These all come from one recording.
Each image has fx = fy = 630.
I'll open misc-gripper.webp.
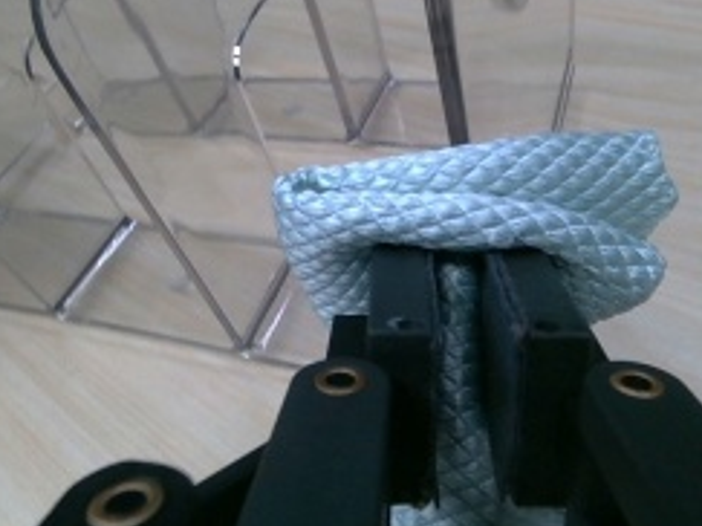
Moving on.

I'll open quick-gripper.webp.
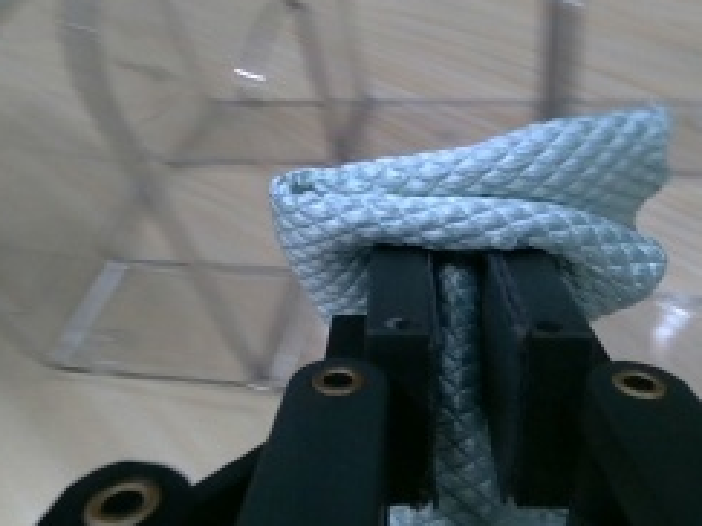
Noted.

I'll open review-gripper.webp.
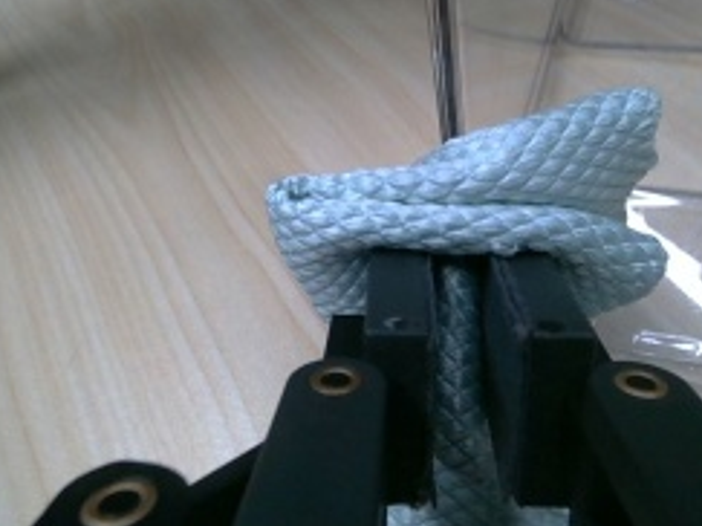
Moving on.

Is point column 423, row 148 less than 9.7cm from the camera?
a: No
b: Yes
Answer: a
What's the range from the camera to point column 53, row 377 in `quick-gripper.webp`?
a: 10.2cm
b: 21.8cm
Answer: b
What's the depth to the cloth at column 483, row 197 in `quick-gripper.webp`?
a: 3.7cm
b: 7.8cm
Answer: b
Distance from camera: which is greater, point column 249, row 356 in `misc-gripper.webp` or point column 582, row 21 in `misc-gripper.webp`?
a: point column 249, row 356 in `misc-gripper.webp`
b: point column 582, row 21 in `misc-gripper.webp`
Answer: b
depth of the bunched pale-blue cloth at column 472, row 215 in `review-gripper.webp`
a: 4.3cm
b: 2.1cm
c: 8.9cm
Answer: c
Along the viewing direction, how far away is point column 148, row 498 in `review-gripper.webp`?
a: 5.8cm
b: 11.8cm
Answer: a
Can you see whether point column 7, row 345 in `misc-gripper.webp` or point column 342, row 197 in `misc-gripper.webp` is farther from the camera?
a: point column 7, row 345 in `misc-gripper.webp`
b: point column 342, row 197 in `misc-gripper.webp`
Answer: a
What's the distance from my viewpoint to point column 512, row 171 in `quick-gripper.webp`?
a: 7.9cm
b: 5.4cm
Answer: a
